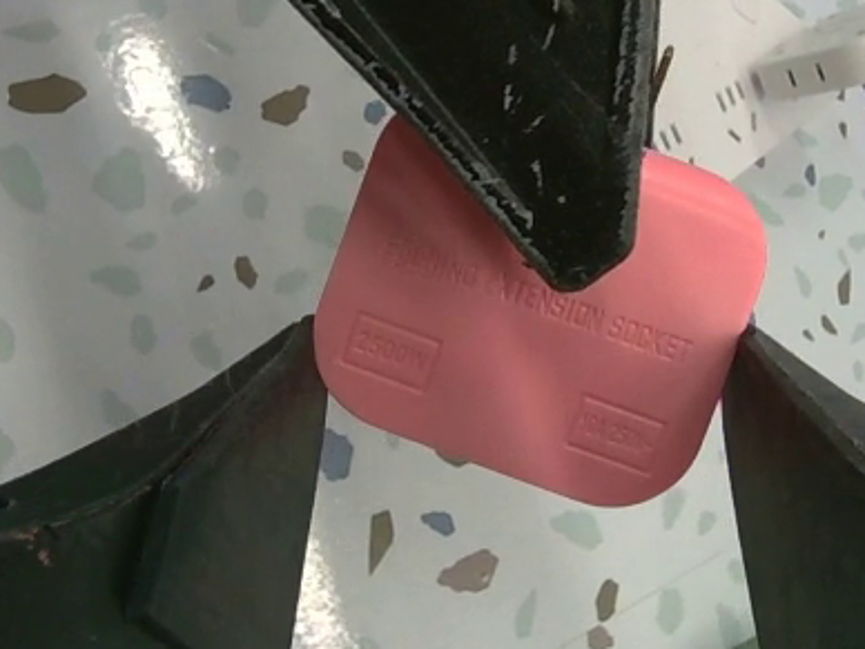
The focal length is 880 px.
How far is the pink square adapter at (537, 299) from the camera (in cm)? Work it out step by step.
True size ≈ 6.2 cm
Edges: (345, 235), (730, 364)
Apparent size = √((730 − 345)² + (364 − 235)²) = 406 px
Depth = focal length × true size / apparent size = 880 × 6.2 / 406 = 13.4 cm
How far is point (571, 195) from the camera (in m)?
0.112
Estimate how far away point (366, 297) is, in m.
0.135
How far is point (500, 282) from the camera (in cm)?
13.4
